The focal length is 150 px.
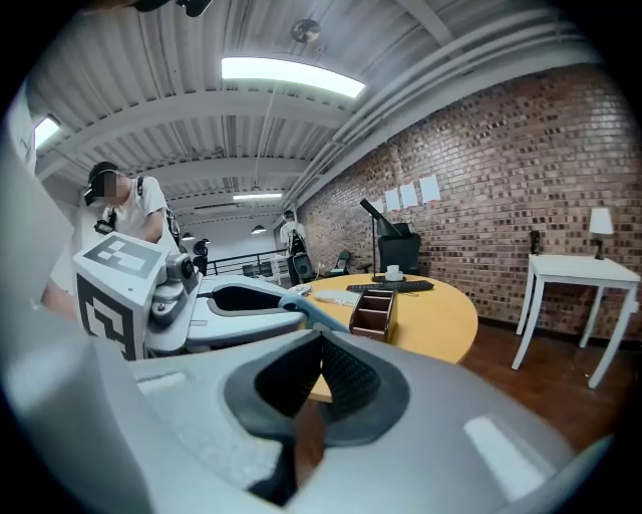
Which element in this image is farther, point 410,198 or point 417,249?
point 410,198

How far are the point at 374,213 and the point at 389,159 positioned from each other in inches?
63.10

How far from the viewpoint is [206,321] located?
0.299ft

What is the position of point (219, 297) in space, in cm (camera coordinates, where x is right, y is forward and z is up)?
(-10.4, 13.1, -4.4)

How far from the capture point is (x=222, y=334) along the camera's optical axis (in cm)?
8.7

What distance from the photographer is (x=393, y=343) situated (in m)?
0.35

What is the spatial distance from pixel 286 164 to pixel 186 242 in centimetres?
463.8

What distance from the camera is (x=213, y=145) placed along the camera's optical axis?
1.95 metres

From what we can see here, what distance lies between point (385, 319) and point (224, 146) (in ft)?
10.94

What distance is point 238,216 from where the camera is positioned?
4.75m

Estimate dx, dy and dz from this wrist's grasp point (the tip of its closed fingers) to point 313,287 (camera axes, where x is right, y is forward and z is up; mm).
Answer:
(-55, 861, -166)

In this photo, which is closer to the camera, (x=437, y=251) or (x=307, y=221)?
(x=437, y=251)

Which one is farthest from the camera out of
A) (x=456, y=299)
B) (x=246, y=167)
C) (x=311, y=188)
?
(x=311, y=188)

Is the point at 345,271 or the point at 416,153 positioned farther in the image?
the point at 345,271

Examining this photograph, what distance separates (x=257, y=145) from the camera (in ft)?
7.64

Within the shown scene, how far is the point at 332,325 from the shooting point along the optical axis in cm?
15.3

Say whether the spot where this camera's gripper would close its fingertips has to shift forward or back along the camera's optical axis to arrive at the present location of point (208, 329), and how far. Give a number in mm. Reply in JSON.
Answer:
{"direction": "back", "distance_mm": 21}

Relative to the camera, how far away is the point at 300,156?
2.98 metres

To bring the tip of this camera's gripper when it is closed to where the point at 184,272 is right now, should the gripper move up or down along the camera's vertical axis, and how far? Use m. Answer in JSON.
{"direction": "up", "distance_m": 0.037}

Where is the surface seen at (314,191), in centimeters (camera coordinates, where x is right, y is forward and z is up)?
(-22.9, 388.1, 168.6)

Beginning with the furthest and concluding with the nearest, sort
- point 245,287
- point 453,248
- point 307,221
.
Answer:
point 307,221, point 453,248, point 245,287

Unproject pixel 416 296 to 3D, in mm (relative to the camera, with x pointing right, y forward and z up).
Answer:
(422, 606, -192)

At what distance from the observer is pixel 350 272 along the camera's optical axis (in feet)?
10.27

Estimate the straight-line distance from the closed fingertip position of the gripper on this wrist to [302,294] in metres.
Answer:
0.74

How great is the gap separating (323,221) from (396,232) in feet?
9.98

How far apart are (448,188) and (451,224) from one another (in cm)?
39.5

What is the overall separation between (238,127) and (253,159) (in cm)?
89.5
